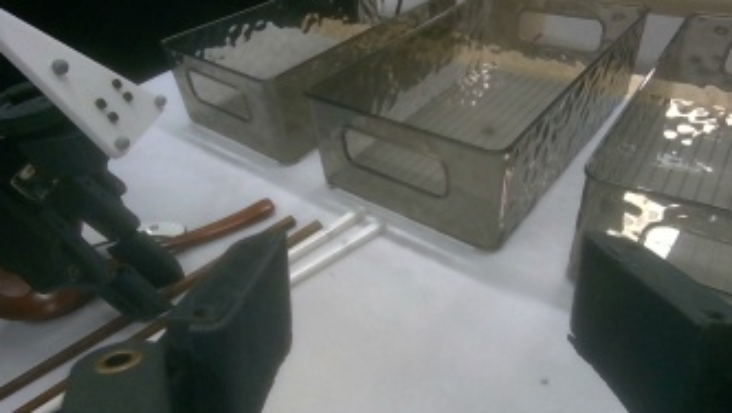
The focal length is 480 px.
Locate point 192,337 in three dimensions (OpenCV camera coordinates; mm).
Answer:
(-23, 18, 65)

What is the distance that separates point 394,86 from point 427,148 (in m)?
0.146

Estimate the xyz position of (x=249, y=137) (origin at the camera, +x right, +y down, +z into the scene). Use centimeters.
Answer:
(-9.9, -5.9, 41.6)

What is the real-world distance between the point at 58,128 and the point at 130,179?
0.217 m

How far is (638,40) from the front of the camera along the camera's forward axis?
397 millimetres

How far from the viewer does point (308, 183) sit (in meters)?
0.381

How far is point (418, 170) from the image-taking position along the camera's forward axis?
363 millimetres

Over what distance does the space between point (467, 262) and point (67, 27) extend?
0.531 metres

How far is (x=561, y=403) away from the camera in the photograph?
0.218m

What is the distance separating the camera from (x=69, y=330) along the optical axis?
29.2cm

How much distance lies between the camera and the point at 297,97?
1.244 ft

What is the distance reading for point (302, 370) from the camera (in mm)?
251

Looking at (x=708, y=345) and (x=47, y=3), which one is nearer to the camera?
(x=708, y=345)

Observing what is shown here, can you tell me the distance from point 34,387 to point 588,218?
311 millimetres

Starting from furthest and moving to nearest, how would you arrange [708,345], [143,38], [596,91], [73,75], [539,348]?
[143,38]
[596,91]
[539,348]
[73,75]
[708,345]

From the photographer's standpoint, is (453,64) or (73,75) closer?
(73,75)

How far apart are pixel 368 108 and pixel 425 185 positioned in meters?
0.090

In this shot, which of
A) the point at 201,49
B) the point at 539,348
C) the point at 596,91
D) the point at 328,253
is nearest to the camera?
the point at 539,348

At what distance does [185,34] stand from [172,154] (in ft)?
0.368

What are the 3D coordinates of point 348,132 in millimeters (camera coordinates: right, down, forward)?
(-12, -50, 334)

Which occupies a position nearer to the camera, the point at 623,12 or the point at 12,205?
the point at 12,205

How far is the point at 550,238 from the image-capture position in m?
0.302

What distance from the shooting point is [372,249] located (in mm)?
314
